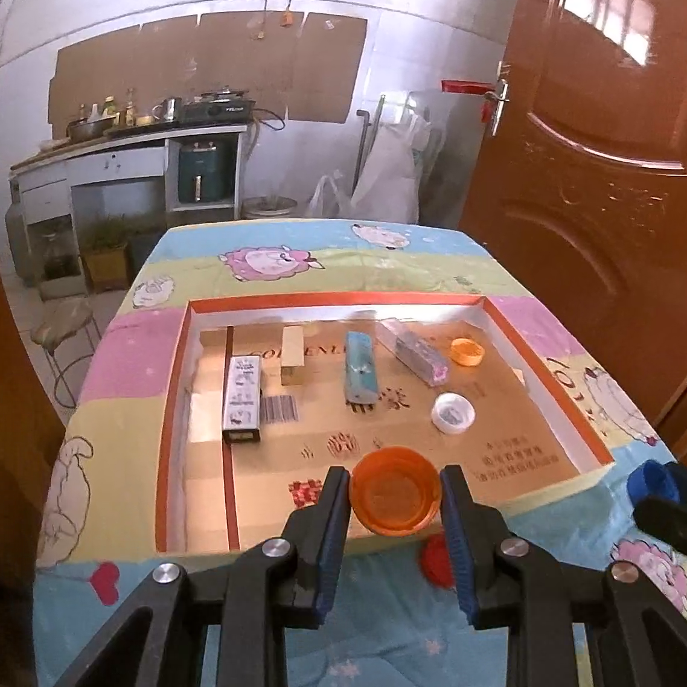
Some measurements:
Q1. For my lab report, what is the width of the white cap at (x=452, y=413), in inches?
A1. About 1.3 in.

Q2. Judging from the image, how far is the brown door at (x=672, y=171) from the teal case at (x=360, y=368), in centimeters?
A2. About 63.6 cm.

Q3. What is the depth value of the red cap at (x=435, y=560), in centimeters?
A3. About 18.9 cm.

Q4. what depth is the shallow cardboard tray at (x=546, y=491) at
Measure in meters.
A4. About 0.213 m.

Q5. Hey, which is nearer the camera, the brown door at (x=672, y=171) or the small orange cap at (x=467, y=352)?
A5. The small orange cap.

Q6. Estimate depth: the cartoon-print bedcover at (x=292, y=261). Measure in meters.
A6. About 0.444 m.

